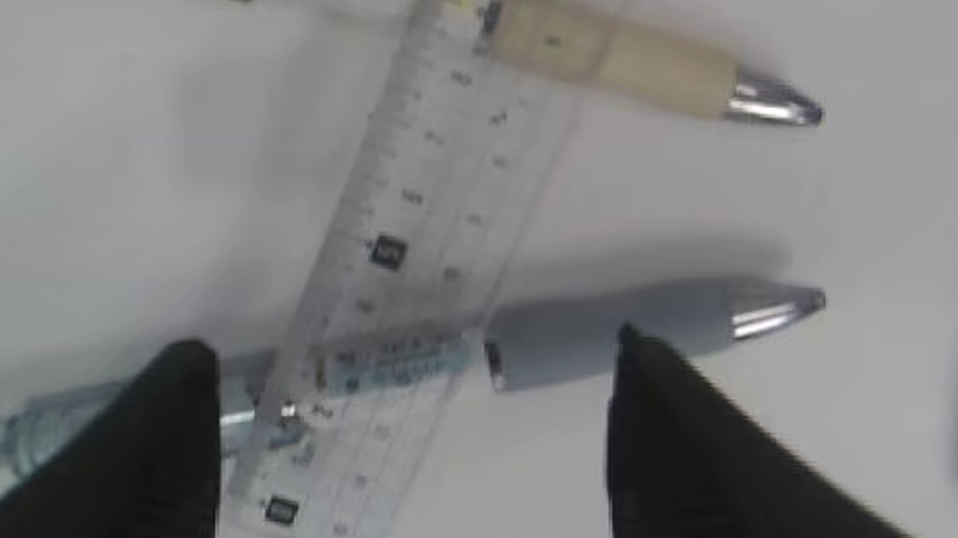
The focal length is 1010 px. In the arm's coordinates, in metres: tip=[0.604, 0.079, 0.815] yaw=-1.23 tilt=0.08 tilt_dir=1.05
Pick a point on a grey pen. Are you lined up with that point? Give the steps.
Grey pen: at (549, 342)
Going straight down, the gripper lands at: (427, 237)
Offset right in the image ≈ 0.021 m
Offset up in the image ≈ -0.015 m
Image right, in the arm's axes = (cos(yaw), sin(yaw)) = (cos(-1.23), sin(-1.23)) = (0.334, -0.942)
Image up, in the arm's axes = (-sin(yaw), cos(yaw)) = (0.942, 0.334)
Move = offset right × image right + offset up × image up = 0.021 × (0.334, -0.942) + (-0.015) × (0.942, 0.334) = (-0.007, -0.025) m
Target = tip + move = (0.604, 0.079) + (-0.007, -0.025) = (0.597, 0.054) m
Distance to move = √((-0.007)² + (-0.025)²) = 0.026 m
Lined up (within 0.02 m)? 0.026 ≥ 0.02, so no
